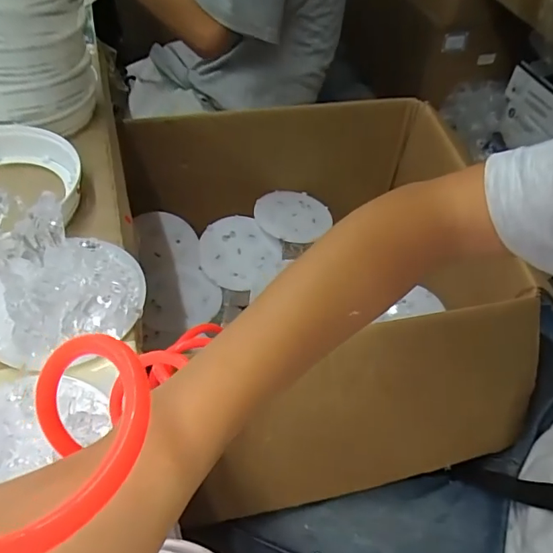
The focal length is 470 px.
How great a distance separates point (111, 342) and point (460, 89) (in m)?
1.632

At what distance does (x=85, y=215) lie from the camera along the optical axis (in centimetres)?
47.7

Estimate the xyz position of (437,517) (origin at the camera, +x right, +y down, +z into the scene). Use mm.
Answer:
(172, 255, 499)

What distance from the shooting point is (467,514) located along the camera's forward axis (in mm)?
503

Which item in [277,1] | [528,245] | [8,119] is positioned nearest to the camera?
[528,245]

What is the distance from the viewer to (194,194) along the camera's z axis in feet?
2.660

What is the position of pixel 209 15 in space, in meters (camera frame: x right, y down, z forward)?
(-0.087, -0.337, 0.609)

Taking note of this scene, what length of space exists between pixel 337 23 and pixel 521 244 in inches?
25.95

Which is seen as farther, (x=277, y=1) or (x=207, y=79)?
(x=207, y=79)

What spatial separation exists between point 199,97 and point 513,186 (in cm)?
68.6

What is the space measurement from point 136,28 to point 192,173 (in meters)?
0.494

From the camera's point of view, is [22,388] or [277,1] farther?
[277,1]

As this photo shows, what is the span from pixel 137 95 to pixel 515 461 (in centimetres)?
90.5

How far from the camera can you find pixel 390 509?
50.8 cm

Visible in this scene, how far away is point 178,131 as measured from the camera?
27.53 inches

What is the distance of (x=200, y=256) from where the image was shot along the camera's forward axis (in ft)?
2.479

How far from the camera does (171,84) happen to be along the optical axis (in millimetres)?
917

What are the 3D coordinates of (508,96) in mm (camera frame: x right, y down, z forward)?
(702, -546, 1395)

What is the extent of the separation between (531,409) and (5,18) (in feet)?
2.271

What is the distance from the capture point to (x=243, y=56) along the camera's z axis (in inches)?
30.18

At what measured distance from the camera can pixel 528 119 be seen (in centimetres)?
132.3

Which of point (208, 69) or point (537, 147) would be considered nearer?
point (537, 147)

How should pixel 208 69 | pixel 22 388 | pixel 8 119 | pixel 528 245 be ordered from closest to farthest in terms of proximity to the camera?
pixel 528 245
pixel 22 388
pixel 8 119
pixel 208 69
